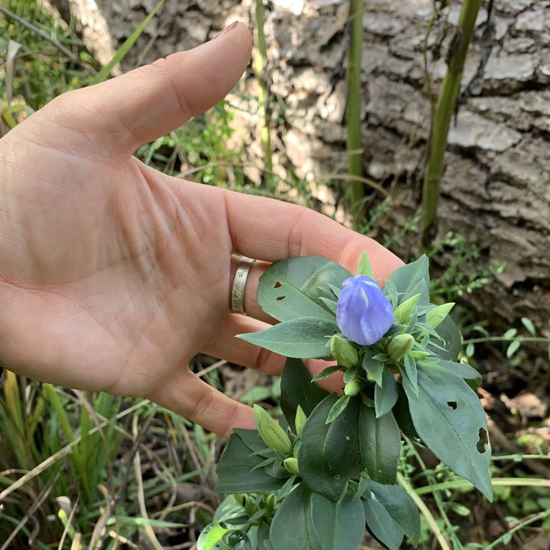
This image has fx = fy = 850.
what is distance of the green leaf at pixel (x=452, y=425) to the camera
a. 15.6 centimeters
b. 57.0 centimeters
c. 8.1 centimeters
d. 29.8 centimeters
d
Range to the blue gentian flower?
a. 20.4 centimeters
b. 29.0 centimeters
c. 14.3 centimeters
b
Camera distance of the flowering plant?
a. 171.1 centimeters
b. 54.7 centimeters
c. 96.7 centimeters
d. 30.9 centimeters
d
How far does the camera sit from the surface at (x=70, y=208)?
a. 75.1 centimeters
b. 39.7 centimeters
b
Report the point-to-point distance between the green leaf at pixel (x=452, y=425) and the blue gentian flower at pixel (x=363, y=310).
a. 9.8 centimeters
b. 1.3 centimeters
c. 5.1 centimeters
d. 2.6 centimeters
c
Calculate the distance from the surface at (x=176, y=339) to the flowering plant at pixel (x=326, y=448).
a. 17.3 centimeters
b. 27.8 centimeters
a
